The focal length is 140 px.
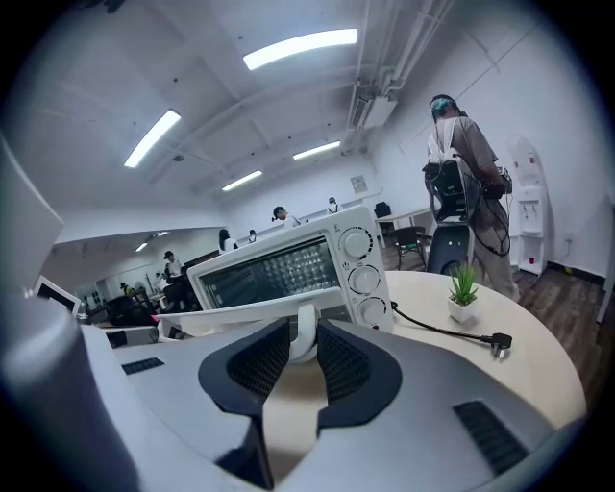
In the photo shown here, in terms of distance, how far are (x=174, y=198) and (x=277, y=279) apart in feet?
13.834

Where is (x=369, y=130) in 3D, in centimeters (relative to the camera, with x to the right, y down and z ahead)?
(175.7, -318.1, 311.5)

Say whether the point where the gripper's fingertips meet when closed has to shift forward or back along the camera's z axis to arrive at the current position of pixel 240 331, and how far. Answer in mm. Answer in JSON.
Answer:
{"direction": "back", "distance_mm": 26}

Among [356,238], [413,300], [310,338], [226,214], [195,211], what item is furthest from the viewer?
[226,214]

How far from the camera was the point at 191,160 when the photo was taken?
2.507 m

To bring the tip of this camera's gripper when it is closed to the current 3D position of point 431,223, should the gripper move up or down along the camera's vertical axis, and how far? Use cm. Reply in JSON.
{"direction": "up", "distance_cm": 54.3}

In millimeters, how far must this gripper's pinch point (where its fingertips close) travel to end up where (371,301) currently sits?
177

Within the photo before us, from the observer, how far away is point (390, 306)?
0.227 m

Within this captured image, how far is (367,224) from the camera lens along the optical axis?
0.698 feet

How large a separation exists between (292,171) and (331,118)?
198.9 centimetres

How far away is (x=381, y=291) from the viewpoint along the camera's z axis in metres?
0.224

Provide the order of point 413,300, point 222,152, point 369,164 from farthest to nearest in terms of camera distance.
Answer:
point 369,164
point 222,152
point 413,300

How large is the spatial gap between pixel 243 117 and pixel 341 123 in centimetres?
239.4

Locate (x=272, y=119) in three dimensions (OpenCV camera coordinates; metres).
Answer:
(-0.658, -2.615, 2.369)

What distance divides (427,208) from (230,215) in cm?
555.0

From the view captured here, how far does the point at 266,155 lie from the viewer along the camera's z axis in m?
3.501

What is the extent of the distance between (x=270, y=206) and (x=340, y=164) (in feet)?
8.652

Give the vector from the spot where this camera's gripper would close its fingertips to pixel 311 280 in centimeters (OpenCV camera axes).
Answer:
(3.2, 6.4, 40.3)

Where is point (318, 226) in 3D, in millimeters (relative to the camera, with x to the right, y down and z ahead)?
(22, -33, 226)

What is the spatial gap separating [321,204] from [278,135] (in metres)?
2.327

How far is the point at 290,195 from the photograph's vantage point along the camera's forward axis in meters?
4.502

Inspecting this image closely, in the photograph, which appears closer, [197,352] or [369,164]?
[197,352]

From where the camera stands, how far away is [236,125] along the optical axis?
2.185 m

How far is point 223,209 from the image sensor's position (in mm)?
4685

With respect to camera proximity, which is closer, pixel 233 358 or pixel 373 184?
pixel 233 358

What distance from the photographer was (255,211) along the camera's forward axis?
4.658 metres

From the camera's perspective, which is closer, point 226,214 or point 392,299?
point 392,299
